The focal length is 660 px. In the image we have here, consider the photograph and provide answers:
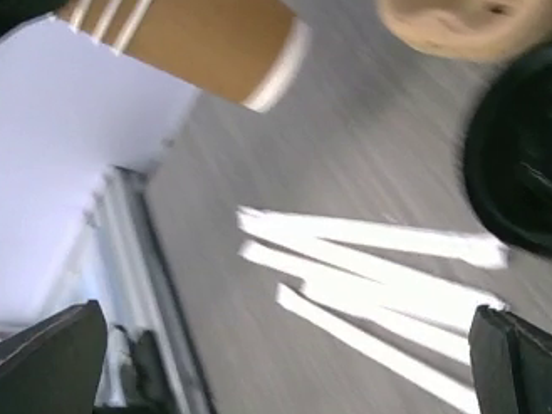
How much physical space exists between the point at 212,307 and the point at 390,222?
0.198m

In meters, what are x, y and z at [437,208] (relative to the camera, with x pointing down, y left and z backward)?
(0.001, -0.089, -0.363)

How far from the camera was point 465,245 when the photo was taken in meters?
0.339

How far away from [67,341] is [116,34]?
25.9cm

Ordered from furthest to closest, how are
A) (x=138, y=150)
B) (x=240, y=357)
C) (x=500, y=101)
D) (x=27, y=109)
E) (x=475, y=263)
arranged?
1. (x=138, y=150)
2. (x=27, y=109)
3. (x=240, y=357)
4. (x=475, y=263)
5. (x=500, y=101)

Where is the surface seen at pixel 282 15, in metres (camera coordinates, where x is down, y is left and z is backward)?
(-0.110, -0.004, -0.385)

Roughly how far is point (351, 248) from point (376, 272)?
2.9 cm

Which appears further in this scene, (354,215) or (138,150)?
(138,150)

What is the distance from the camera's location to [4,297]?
0.825m

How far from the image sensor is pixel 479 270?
1.087 ft

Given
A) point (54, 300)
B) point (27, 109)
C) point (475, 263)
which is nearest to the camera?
point (475, 263)

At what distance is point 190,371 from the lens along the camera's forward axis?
54.6 centimetres

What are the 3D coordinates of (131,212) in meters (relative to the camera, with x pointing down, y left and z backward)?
(0.006, 0.149, -0.687)

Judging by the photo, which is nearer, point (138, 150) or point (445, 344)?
point (445, 344)

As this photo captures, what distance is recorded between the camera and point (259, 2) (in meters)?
0.375

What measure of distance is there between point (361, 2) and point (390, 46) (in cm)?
5.0

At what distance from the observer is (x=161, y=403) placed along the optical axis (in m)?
0.553

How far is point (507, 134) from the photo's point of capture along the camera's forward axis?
28.5 cm

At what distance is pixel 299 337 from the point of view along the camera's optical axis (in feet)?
1.436

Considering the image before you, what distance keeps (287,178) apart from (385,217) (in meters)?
0.106

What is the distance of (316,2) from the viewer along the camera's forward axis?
1.604 feet

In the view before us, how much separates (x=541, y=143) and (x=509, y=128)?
15 mm

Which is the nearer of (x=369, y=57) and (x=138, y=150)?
(x=369, y=57)
